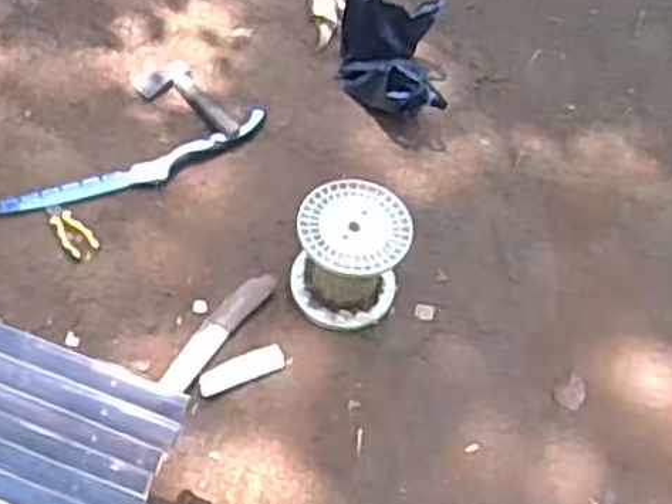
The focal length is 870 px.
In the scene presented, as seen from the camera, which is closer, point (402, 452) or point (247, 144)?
point (402, 452)

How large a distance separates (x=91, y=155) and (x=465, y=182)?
76.8cm

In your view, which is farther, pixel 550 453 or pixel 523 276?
pixel 523 276

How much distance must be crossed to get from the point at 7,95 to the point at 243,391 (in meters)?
0.790

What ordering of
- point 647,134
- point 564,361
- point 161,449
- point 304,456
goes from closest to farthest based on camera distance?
point 161,449 → point 304,456 → point 564,361 → point 647,134

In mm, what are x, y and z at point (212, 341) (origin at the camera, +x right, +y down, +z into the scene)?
(-213, 154, 1491)

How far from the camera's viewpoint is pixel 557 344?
1.654 meters

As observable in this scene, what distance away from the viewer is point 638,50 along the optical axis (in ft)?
7.185

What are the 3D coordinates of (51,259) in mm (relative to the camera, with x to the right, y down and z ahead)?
(-515, 13, 1553)

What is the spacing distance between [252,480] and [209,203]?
558 millimetres

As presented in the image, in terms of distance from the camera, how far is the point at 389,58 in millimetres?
1904

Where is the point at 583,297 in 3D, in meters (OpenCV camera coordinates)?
(0.472, 0.086, 1.692)

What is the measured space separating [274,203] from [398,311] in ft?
1.093

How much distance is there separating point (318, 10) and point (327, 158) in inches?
16.85

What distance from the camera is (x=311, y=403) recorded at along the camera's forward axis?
150.6cm

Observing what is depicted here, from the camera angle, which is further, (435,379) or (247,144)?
(247,144)

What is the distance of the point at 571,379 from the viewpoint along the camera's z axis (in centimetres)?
162.7

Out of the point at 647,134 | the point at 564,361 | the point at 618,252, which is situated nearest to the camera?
the point at 564,361

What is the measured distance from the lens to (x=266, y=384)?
1.509 meters

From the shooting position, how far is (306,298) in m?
1.603

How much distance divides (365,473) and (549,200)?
2.521 ft

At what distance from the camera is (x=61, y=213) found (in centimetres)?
159.0

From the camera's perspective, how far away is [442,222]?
1.744 metres
